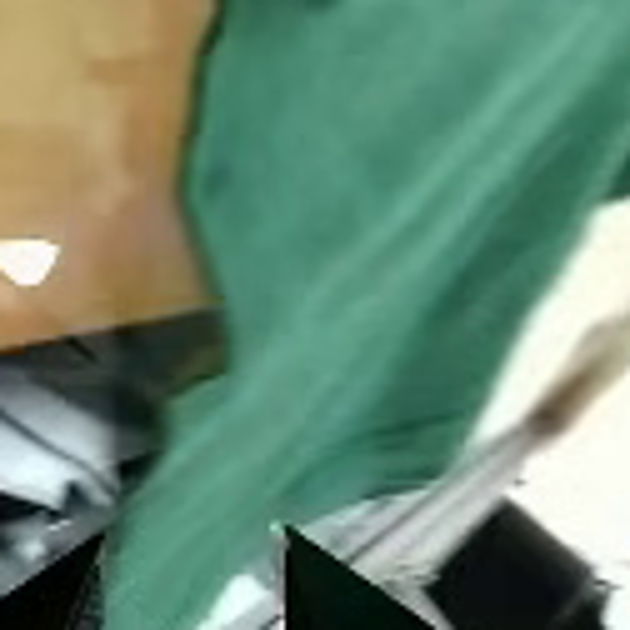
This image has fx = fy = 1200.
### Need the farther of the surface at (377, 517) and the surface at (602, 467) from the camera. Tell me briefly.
The surface at (602, 467) lies farther out.

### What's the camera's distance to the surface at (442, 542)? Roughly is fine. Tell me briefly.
About 0.61 m from the camera.

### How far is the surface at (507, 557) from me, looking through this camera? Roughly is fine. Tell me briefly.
Maybe 0.67 m.

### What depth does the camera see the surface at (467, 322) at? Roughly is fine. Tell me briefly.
The surface at (467, 322) sits about 0.49 m away.

